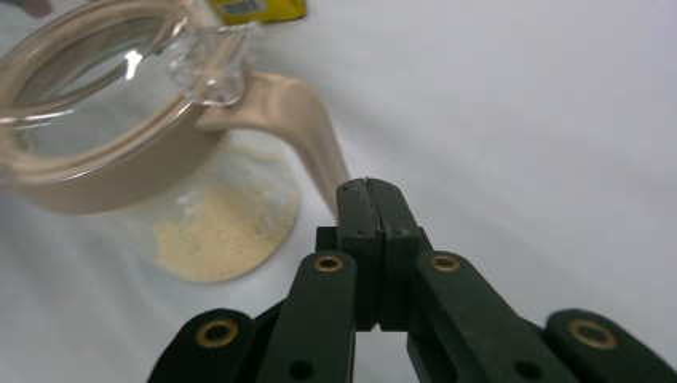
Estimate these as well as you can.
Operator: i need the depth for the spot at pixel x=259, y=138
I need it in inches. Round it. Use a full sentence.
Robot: The estimated depth of the spot at pixel x=259, y=138 from the camera is 8 inches.
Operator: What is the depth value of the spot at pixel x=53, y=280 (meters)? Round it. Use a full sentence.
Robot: The camera sees the spot at pixel x=53, y=280 at a depth of 0.18 meters.
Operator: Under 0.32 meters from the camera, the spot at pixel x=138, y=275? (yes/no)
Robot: Yes
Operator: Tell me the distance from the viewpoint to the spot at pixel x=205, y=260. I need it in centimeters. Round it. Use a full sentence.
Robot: Seen from the camera, the spot at pixel x=205, y=260 lies at a depth of 17 centimeters.
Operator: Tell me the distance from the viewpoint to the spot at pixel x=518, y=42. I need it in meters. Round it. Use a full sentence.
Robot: The spot at pixel x=518, y=42 is at a depth of 0.21 meters.
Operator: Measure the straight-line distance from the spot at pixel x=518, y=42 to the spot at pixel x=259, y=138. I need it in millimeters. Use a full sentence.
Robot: As the crow flies, the spot at pixel x=518, y=42 to the spot at pixel x=259, y=138 is 168 millimeters.
